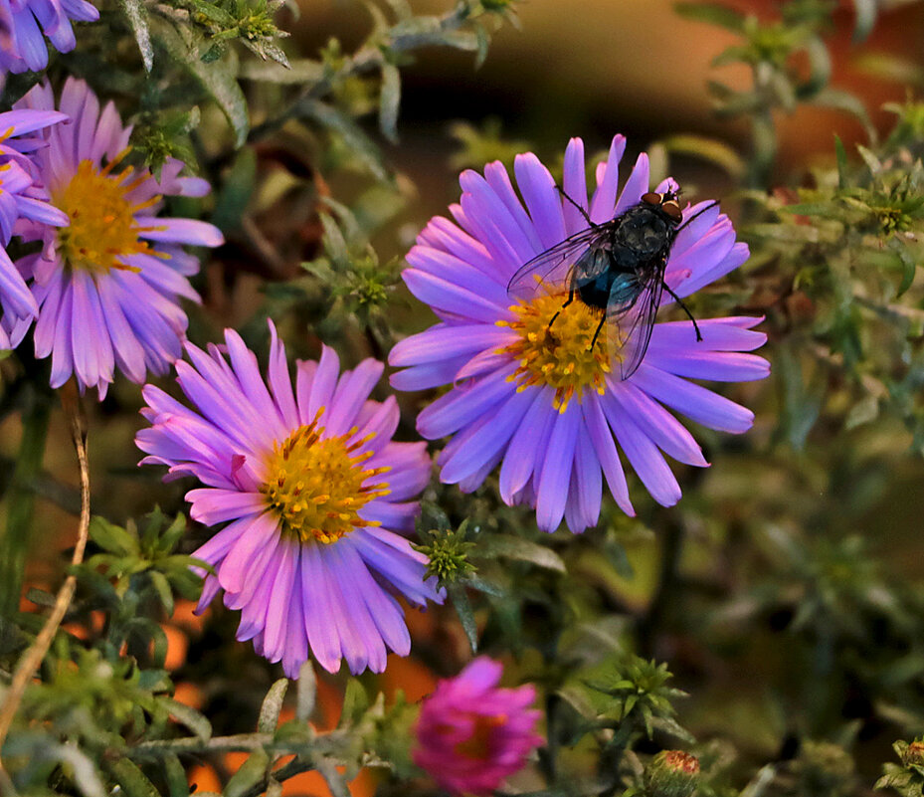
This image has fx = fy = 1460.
Depth estimate for the yellow flower center at (320, 484), please. It's about 3.5 in away.
At what distance from the camera does the point at (422, 359) appear? That's 3.4 in.
Let me know the depth of the purple aster flower at (565, 371). 3.6 in from the camera.
Work out how far the green leaf at (208, 75) is from the camera's viewpoint. Roughly 3.6 in from the viewpoint.
Estimate the distance from the camera to the fly. That's 3.5 in.
